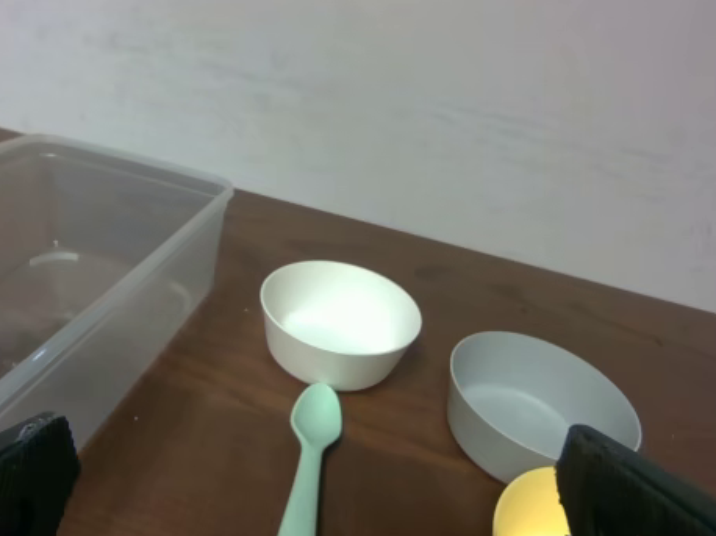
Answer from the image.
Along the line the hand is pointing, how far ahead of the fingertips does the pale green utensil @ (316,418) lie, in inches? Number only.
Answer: 7.2
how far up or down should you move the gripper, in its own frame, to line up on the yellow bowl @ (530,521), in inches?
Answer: down: 6.0
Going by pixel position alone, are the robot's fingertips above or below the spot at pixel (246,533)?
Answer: above
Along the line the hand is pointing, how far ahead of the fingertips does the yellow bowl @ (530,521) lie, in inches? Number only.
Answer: 4.5
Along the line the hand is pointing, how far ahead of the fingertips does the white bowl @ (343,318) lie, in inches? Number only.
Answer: 11.4
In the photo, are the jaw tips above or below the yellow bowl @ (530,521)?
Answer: above
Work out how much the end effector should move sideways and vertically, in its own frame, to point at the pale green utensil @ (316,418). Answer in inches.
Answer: right: 0.1, then down: 5.6
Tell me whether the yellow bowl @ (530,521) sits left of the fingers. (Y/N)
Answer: N
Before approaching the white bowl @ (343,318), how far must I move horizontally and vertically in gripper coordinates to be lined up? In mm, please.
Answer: right: 25, then down: 131
